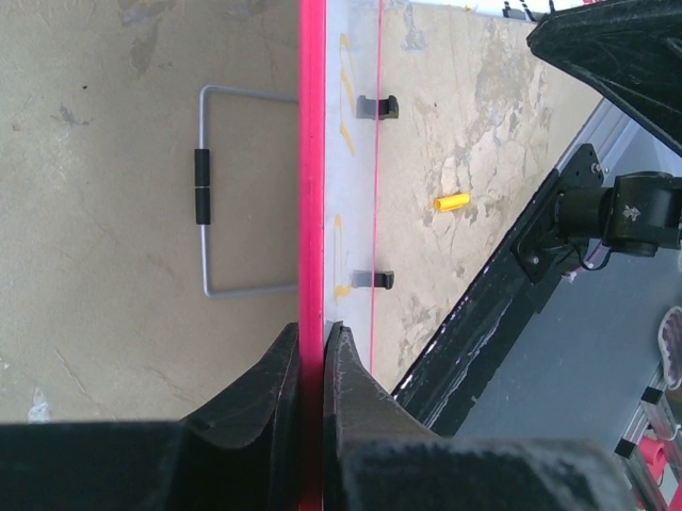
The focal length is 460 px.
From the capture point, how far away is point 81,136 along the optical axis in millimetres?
285

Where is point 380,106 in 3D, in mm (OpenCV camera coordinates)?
(36, -134, 414)

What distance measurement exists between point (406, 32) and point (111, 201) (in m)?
0.296

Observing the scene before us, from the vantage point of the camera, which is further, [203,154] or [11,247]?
[203,154]

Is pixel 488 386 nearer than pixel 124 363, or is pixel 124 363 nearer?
pixel 124 363

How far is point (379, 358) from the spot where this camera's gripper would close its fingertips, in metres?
0.314

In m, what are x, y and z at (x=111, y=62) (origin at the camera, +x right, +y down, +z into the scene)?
(-0.146, -0.123, 0.289)

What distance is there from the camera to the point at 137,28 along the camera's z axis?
295 mm

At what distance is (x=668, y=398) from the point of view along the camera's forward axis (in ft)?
2.812

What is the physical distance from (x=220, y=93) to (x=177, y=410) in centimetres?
23.7

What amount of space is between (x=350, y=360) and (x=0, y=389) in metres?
0.276

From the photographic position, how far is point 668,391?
0.854m

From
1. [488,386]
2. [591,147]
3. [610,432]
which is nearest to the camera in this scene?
[488,386]

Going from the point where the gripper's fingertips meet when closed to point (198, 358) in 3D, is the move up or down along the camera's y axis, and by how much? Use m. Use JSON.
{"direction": "down", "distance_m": 0.052}

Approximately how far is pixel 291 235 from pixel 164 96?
0.456ft

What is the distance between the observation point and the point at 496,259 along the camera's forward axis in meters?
0.531

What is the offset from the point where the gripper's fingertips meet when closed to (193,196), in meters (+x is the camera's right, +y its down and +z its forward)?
(-0.098, -0.068, 0.181)

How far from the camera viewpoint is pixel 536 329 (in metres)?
0.596

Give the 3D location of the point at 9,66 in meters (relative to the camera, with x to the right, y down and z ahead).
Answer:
(-0.191, -0.108, 0.261)

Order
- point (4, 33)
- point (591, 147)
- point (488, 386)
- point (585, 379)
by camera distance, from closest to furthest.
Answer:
point (4, 33)
point (488, 386)
point (591, 147)
point (585, 379)

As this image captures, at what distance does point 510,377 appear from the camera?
57.5 cm

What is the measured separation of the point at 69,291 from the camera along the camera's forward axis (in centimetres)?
29.2

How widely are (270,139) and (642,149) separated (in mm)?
621

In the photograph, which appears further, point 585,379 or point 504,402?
point 585,379

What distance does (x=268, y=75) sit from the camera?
0.349 metres

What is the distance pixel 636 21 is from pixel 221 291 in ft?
0.976

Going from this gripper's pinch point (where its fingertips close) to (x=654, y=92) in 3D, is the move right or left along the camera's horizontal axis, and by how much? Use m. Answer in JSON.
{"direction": "right", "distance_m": 0.111}
